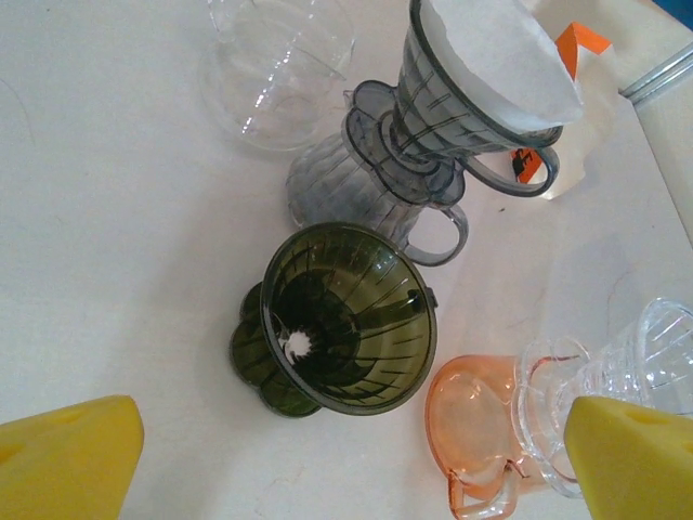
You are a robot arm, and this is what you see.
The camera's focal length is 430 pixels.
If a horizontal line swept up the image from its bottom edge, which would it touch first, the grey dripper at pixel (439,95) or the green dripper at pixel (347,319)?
the green dripper
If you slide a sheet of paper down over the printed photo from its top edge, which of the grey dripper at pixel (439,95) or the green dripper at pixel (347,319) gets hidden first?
the grey dripper
